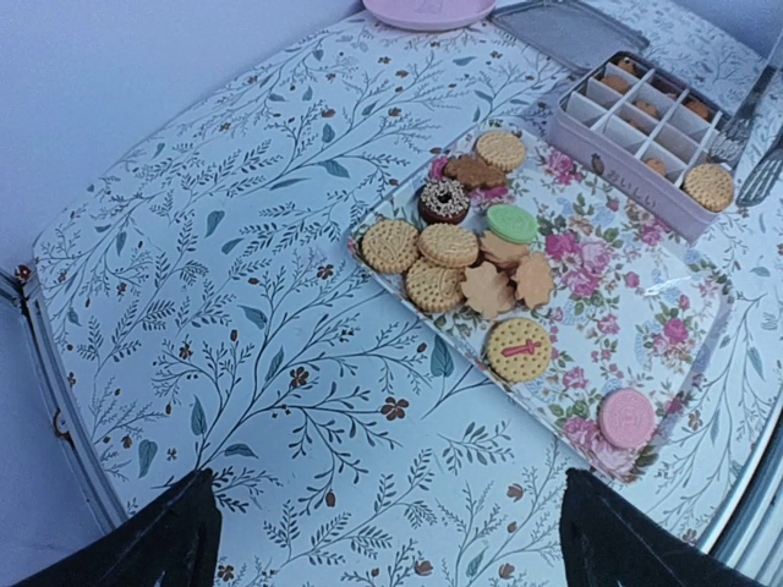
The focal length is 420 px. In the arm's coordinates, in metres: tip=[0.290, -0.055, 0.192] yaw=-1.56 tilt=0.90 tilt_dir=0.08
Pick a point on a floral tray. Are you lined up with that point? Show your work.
Floral tray: pixel (631, 314)
Going straight down, the gripper lands at: (414, 485)
Offset right in the picture ≈ 0.178 m
Offset up in the picture ≈ 0.116 m
Picture right, in the arm's axes = (cos(yaw), sin(yaw)) = (cos(-1.56), sin(-1.56)) = (0.011, -1.000)
Picture up, in the arm's axes = (-sin(yaw), cos(yaw)) = (1.000, 0.011)
Move = offset right × picture right + offset up × picture up = 0.178 × (0.011, -1.000) + 0.116 × (1.000, 0.011) = (0.118, -0.177) m
Target = tip + move = (0.290, -0.055) + (0.118, -0.177) = (0.408, -0.232) m
Length of the move = √(0.118² + (-0.177)²) = 0.213 m
Lined up (within 0.02 m)? 0.213 ≥ 0.02, so no
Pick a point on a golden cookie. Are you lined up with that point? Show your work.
Golden cookie: pixel (518, 347)
Going straight down, the gripper lands at: (414, 485)
Offset right in the picture ≈ 0.077 m
Offset up in the picture ≈ 0.094 m
Picture right, in the arm's axes = (cos(yaw), sin(yaw)) = (cos(-1.56), sin(-1.56)) = (0.011, -1.000)
Picture up, in the arm's axes = (-sin(yaw), cos(yaw)) = (1.000, 0.011)
Move = offset right × picture right + offset up × picture up = 0.077 × (0.011, -1.000) + 0.094 × (1.000, 0.011) = (0.095, -0.076) m
Target = tip + move = (0.290, -0.055) + (0.095, -0.076) = (0.385, -0.131) m
Length of the move = √(0.095² + (-0.076)²) = 0.122 m
Lined up (within 0.02 m)? 0.122 ≥ 0.02, so no
